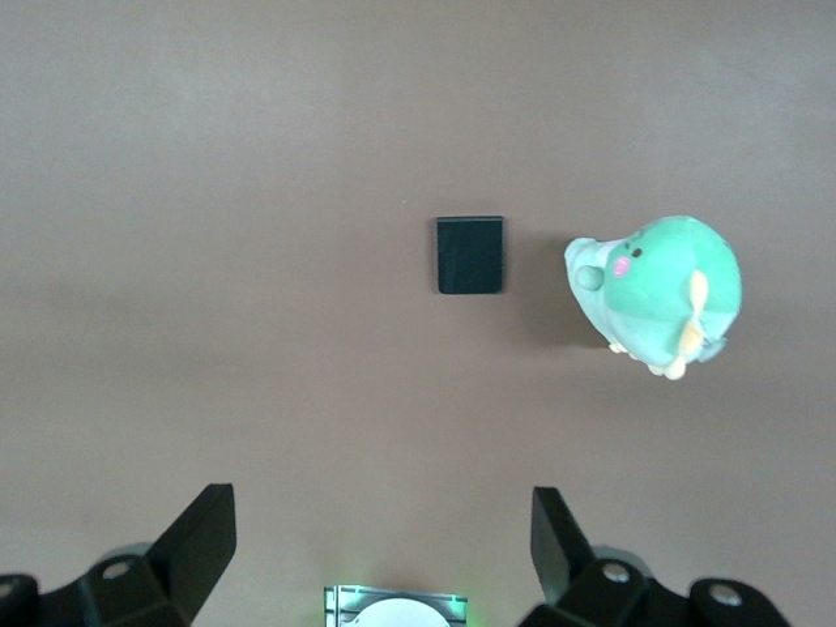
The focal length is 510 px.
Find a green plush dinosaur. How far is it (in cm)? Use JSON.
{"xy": [656, 293], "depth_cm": 38.8}
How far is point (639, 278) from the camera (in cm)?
39.7
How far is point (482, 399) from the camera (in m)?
0.610
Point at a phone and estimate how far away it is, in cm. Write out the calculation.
Pixel: (470, 255)
Edges: (470, 217), (470, 294)
Apparent span = 294 - 217 = 77 px
Actual span ≈ 8.6 cm
Depth = focal length * actual span / apparent span = 510 * 8.6 / 77 = 57.0 cm
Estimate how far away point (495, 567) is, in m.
0.675
